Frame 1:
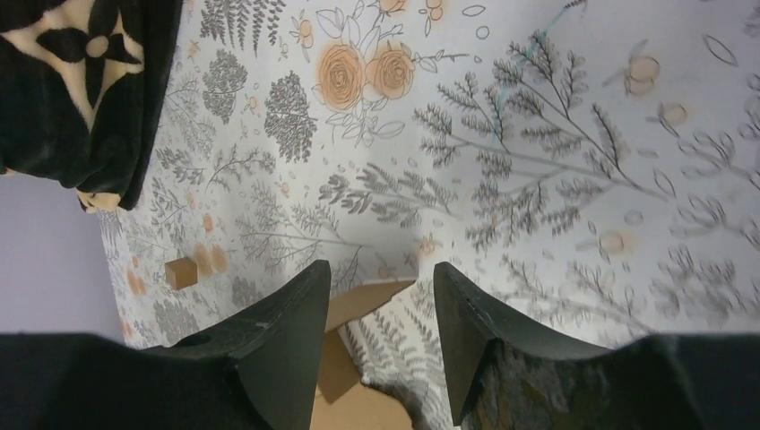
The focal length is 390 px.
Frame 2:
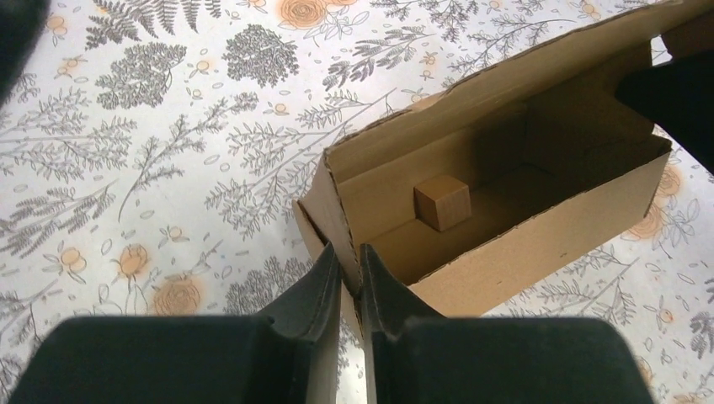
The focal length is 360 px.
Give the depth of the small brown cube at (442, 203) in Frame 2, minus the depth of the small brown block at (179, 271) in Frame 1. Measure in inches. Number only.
-7.8
